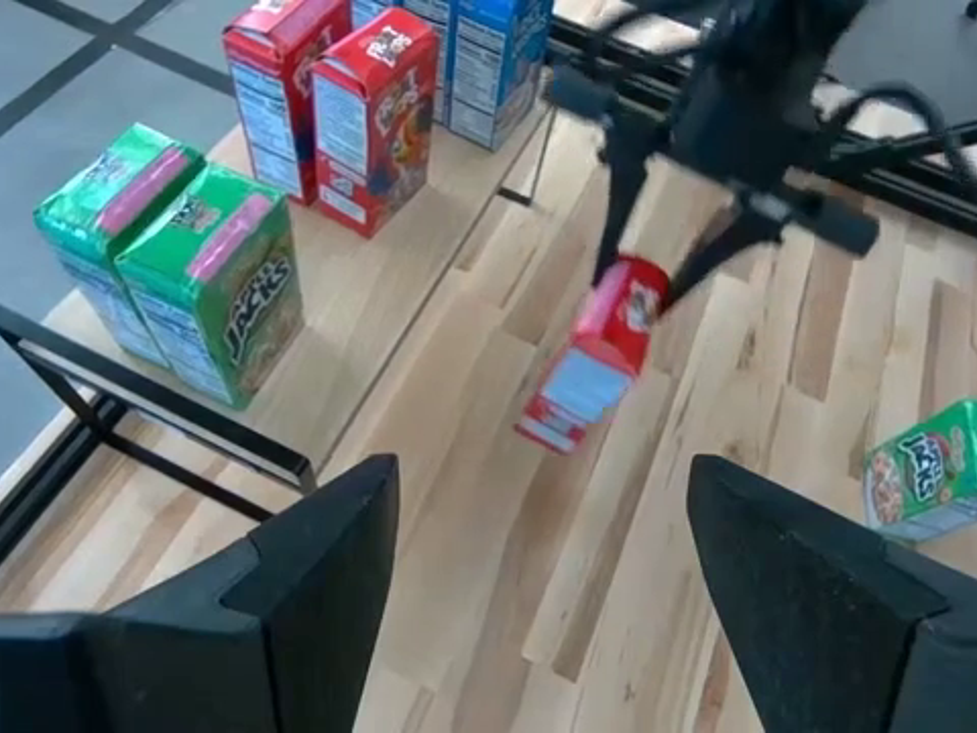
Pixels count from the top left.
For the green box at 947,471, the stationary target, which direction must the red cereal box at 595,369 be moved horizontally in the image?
Right
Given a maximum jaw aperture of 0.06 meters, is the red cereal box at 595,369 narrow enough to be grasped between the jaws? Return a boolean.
True
